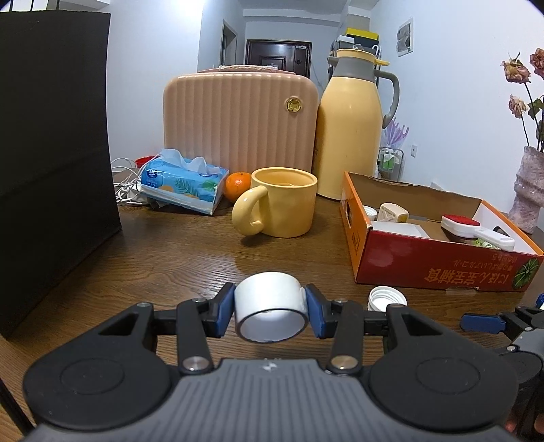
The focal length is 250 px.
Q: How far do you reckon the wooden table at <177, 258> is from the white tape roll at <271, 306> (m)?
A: Somewhere around 0.206 meters.
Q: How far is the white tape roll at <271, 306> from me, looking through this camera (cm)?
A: Around 12.2 centimeters.
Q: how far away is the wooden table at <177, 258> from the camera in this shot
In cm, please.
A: 29.4 centimeters or so.
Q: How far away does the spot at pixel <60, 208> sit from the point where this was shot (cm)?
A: It's 21.6 centimeters away.
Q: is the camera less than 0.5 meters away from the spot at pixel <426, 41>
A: No
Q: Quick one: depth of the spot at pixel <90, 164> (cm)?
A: About 25.4 centimeters.
